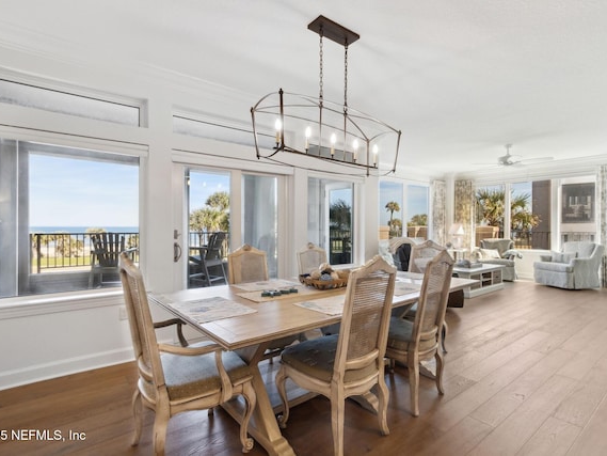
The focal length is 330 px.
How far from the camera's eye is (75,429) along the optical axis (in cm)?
202

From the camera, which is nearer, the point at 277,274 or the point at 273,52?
the point at 273,52

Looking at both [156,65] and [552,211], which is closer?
[156,65]

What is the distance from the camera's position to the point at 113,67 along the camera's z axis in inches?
116

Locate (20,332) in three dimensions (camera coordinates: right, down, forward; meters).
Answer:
(-2.18, 0.81, 2.60)

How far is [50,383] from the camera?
260cm

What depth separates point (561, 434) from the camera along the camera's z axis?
1.93 metres

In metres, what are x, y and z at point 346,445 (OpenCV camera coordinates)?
(0.24, 1.21, 1.84)

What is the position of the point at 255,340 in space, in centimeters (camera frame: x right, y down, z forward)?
(-21, 50, 147)

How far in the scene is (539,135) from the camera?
16.5 feet

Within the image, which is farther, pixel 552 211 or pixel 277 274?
pixel 552 211

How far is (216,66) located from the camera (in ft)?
9.90

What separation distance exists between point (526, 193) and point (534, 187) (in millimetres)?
224

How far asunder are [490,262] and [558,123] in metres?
3.49

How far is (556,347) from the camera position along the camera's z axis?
129 inches

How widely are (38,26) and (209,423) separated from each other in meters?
3.02

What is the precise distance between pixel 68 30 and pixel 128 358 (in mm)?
2698

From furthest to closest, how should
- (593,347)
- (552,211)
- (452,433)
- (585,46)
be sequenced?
(552,211)
(593,347)
(585,46)
(452,433)

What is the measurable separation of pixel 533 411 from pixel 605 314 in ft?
11.5

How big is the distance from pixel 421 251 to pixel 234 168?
2.28 meters

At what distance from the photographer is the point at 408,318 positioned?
303 centimetres

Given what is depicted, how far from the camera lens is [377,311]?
178cm

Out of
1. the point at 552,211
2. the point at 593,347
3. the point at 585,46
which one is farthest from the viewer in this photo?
the point at 552,211
